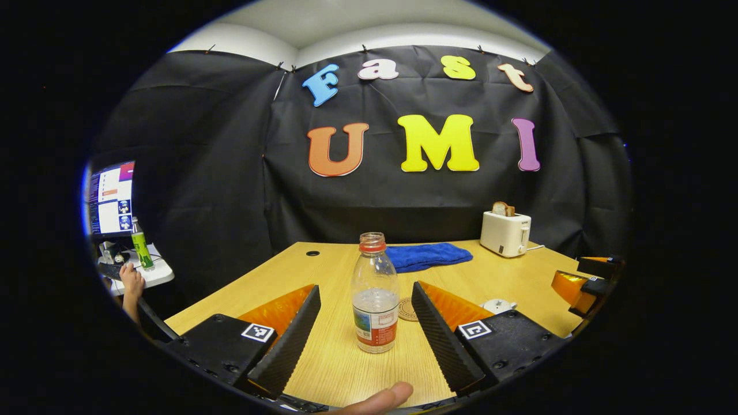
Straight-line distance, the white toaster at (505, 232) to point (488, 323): 59 centimeters.
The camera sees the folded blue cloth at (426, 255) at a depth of 54 centimeters.
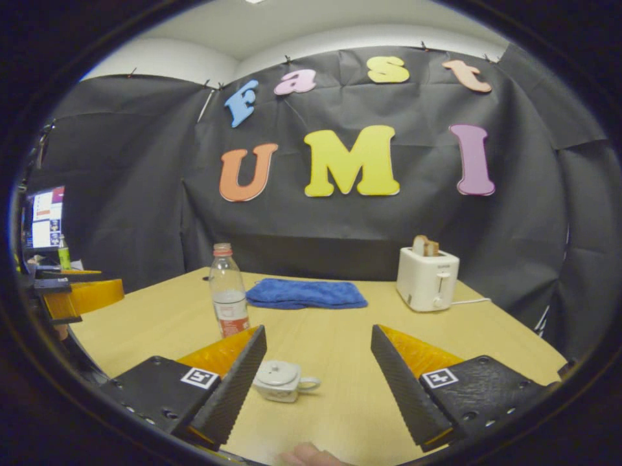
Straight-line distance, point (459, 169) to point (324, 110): 58 centimeters.
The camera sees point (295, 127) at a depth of 82 centimeters.
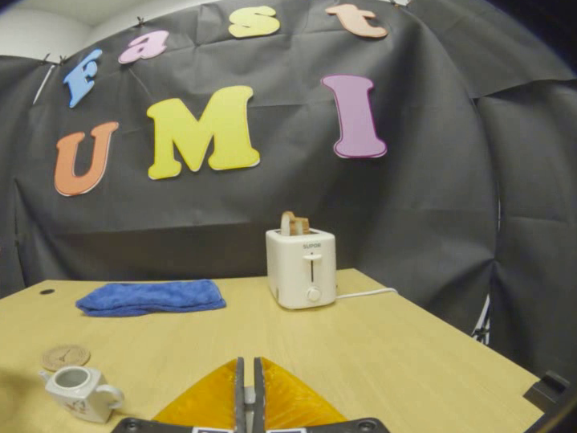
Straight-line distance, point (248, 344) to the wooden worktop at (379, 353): 20 centimeters.
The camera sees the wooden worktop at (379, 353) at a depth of 31 centimeters.
